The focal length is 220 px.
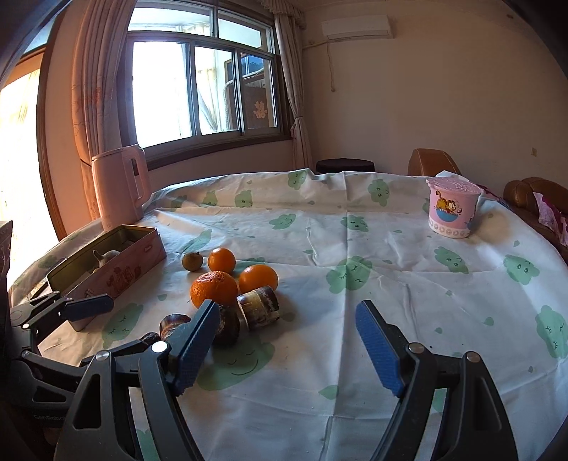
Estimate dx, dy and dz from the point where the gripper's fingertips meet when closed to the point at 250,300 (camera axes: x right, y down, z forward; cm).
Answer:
(-3.1, 0.9, 4.3)

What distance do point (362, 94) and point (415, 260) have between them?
2464mm

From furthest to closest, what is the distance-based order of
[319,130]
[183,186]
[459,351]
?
[319,130] → [183,186] → [459,351]

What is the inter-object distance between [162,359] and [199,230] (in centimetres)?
33.7

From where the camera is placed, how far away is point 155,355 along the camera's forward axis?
0.06 metres

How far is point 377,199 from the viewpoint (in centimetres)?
39.2

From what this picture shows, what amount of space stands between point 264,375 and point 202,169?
158.7 centimetres

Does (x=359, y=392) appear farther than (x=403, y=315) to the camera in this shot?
No

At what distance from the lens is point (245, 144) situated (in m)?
1.76

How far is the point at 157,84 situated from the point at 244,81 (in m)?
0.89

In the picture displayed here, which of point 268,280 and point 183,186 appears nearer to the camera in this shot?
point 268,280

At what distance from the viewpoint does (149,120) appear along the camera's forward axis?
107.1cm

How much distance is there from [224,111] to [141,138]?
2.704 ft

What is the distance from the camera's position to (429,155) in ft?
3.61

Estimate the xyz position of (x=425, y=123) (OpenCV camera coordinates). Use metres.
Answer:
(1.462, -1.269, 1.689)

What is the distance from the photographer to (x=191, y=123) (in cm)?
135.4

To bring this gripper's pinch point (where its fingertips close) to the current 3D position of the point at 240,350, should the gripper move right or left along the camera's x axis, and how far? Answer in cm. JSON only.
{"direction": "left", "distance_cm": 3.8}

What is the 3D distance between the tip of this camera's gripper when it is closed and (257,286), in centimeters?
7.7

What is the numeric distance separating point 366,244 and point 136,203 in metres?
0.57

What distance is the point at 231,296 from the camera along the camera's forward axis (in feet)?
0.62

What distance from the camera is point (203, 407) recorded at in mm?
112

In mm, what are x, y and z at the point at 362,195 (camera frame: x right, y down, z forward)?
(149, -95, 401)

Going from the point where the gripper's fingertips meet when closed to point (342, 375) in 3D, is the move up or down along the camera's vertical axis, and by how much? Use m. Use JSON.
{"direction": "down", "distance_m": 0.056}

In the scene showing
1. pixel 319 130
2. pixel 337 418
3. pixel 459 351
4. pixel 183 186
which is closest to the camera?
pixel 337 418

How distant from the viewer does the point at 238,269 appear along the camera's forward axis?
264 mm

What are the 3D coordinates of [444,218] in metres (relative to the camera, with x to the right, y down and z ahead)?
(0.255, -0.041, 0.281)

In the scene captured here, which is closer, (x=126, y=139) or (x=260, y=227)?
(x=260, y=227)
